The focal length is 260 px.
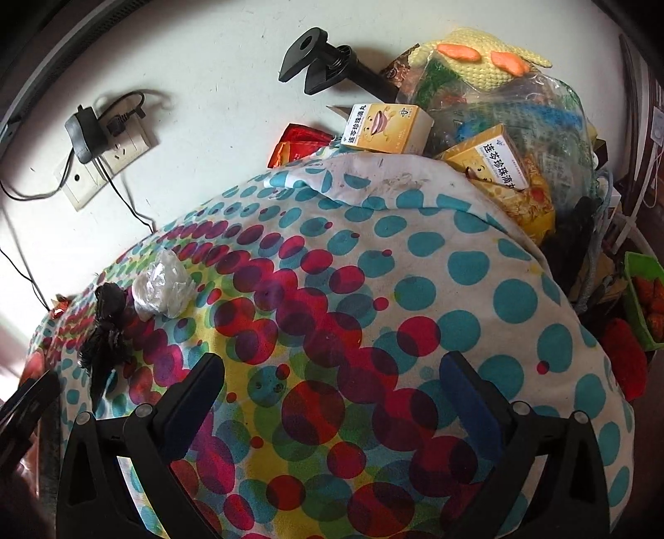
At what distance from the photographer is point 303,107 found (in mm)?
280

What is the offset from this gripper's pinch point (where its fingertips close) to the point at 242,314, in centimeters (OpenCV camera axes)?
(-6.1, -1.4, 3.7)

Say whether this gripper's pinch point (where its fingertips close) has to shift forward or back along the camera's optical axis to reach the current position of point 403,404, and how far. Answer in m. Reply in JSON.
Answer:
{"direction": "back", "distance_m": 0.024}

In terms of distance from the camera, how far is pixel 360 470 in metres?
0.09

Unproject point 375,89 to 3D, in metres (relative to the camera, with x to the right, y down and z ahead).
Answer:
(0.054, -0.231, 0.241)

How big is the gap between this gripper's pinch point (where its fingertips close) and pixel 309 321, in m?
0.03

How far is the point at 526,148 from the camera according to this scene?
0.574 feet

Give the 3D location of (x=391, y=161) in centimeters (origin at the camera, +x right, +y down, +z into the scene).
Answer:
(4.9, -9.8, 18.8)

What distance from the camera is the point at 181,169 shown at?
0.921 ft

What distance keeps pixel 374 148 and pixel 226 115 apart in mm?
200

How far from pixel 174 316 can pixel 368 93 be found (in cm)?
36.1

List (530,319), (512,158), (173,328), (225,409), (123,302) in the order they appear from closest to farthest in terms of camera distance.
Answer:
(530,319) → (225,409) → (512,158) → (173,328) → (123,302)

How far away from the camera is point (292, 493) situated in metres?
0.09

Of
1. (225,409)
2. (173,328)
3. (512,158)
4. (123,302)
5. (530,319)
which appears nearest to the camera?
(530,319)

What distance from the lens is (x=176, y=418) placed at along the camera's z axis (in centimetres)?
6.5

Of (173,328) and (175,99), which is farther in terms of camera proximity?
(175,99)

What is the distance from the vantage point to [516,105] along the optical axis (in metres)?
0.17

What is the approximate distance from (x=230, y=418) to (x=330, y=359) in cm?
6.4

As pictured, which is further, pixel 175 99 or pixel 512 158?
pixel 175 99

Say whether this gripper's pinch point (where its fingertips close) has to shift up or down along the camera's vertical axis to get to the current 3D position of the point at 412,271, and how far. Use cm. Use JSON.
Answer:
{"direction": "up", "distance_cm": 4.3}

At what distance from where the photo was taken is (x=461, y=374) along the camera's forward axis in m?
0.09

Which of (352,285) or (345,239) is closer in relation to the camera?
(352,285)

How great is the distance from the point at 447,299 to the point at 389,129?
0.520ft

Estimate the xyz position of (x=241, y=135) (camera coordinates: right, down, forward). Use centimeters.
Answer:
(-11.7, -19.2, 28.1)

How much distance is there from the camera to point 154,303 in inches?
6.67

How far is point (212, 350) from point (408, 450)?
131 millimetres

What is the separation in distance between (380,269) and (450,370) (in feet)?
0.27
